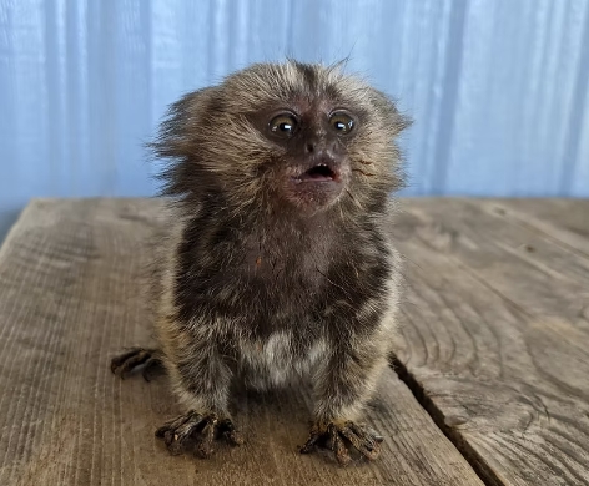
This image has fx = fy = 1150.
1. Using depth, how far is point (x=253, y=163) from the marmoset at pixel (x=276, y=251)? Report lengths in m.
0.018 meters.
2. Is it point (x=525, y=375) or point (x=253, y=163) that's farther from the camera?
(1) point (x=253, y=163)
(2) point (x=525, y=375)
(2)
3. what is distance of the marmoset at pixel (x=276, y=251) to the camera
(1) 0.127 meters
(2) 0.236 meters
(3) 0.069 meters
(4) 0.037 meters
(2)
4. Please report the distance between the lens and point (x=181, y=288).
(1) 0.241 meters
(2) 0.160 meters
(1)
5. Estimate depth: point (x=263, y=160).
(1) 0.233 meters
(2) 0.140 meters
(1)
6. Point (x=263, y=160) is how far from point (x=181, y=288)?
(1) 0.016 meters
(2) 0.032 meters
(2)
